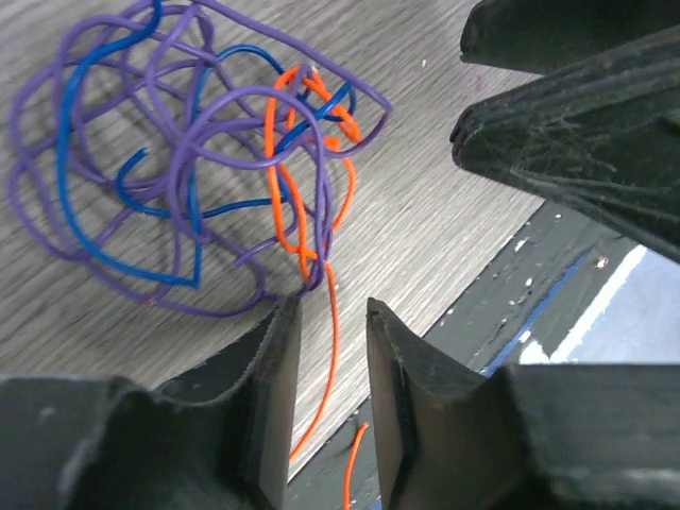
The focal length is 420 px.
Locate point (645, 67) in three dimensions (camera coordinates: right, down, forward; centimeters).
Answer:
(4.8, -3.0, 6.4)

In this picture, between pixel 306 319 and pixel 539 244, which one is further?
pixel 539 244

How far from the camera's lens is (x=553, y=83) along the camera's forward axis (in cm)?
7.2

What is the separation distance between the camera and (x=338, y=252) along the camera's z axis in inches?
6.27

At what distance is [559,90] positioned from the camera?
0.234 ft

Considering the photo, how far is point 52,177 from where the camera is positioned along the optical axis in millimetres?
103

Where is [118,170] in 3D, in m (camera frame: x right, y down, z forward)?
(-0.060, -0.023, 0.111)

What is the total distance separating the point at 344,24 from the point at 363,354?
0.127m

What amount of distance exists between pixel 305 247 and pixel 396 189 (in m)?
0.047

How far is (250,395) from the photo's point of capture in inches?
2.67

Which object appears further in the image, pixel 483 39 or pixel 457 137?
pixel 483 39

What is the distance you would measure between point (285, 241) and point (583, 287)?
0.773 ft

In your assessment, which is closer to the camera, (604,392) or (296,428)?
(604,392)

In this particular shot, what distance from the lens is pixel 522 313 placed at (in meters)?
0.247

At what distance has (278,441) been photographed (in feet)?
0.298

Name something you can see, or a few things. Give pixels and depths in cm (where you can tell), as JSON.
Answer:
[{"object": "loose orange strand", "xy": [335, 338]}, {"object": "grey wood-grain table", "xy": [446, 213], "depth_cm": 18.8}]

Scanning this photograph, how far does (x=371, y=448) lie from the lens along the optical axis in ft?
0.659

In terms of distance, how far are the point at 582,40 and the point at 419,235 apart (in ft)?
0.306
